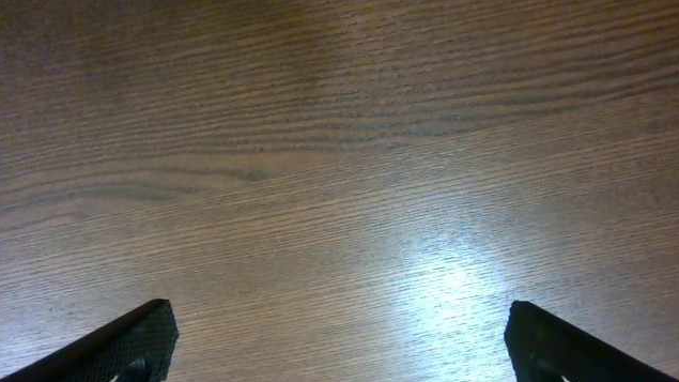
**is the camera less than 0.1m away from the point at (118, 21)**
no

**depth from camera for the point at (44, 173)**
0.175m

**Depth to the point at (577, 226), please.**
0.202m

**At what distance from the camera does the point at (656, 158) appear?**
0.193m

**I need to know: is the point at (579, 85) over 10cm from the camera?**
yes

